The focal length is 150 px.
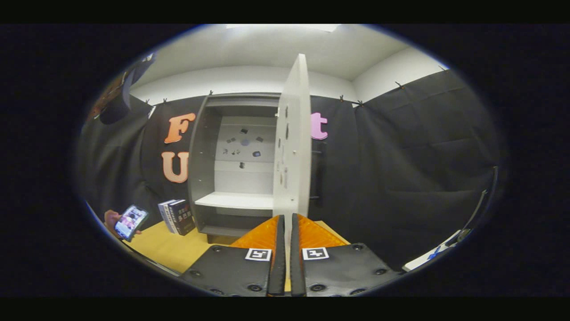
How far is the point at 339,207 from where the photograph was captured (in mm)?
1110

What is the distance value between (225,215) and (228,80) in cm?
179.8

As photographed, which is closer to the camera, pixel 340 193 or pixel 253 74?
pixel 340 193

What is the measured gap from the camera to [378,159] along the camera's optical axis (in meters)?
1.021

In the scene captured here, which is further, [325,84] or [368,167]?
[325,84]

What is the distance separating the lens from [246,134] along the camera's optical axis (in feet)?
2.980

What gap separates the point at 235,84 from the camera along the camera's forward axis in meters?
1.494

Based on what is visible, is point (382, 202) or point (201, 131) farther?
point (382, 202)

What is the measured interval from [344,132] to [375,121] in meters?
0.328

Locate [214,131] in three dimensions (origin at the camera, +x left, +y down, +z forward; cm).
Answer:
(46.0, -25.2, 80.9)

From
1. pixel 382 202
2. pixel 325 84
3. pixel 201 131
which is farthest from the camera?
pixel 325 84

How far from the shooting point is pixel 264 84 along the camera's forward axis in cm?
157.4

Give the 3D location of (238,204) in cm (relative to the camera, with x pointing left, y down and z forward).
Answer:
(24.8, 21.5, 66.7)

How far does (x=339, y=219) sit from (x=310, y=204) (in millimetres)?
302

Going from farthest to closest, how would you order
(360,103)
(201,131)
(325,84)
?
(325,84) → (360,103) → (201,131)

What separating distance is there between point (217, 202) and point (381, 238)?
122.1 centimetres

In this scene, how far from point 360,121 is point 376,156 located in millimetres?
424

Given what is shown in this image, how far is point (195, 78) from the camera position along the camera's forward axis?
1357 mm

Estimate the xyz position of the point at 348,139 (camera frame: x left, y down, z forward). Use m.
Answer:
(-0.522, -0.267, 1.165)

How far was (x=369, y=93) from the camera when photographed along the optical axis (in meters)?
1.626

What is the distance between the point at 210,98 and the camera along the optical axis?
0.629m

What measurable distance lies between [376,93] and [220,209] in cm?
234.8

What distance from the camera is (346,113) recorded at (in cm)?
120.4
